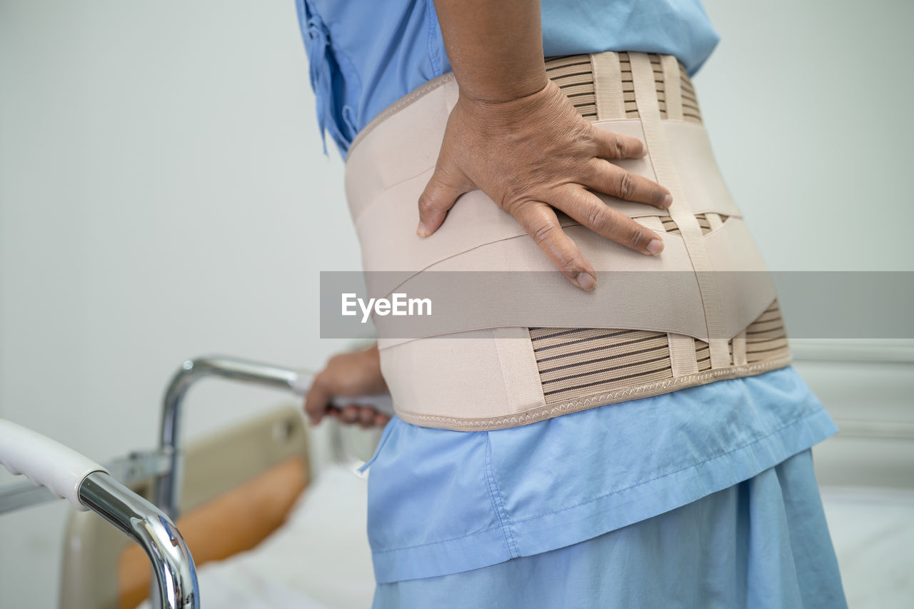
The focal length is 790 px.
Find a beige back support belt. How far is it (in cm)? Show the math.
Position in the image: (580, 319)
Endpoints: (364, 253), (766, 275)
Apparent size = sqrt((766 - 364)**2 + (275 - 253)**2) = 403 px
Real size ~ 27.6 cm
Distance = focal length * real size / apparent size = 790 * 27.6 / 403 = 54.1 cm
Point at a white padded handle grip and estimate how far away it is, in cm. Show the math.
Position in the image: (343, 401)
Endpoints: (291, 383), (393, 408)
Apparent size = sqrt((393 - 291)**2 + (408 - 383)**2) = 105 px
Real size ~ 11.5 cm
Distance = focal length * real size / apparent size = 790 * 11.5 / 105 = 86.5 cm
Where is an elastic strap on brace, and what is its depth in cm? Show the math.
Position in the image: (678, 204)
Endpoints: (634, 53), (727, 363)
Apparent size = sqrt((727 - 634)**2 + (363 - 53)**2) = 324 px
Real size ~ 22.6 cm
Distance = focal length * real size / apparent size = 790 * 22.6 / 324 = 55.1 cm
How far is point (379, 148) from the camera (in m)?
0.59
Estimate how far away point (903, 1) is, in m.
1.27
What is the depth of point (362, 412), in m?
0.89
